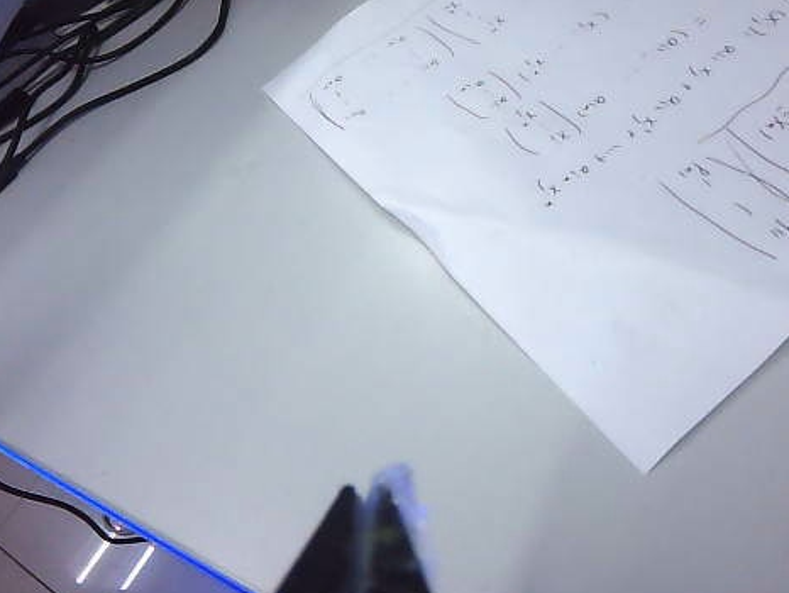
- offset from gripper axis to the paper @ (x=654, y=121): Right: 8.3 centimetres, down: 4.0 centimetres
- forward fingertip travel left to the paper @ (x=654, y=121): 19.0 centimetres
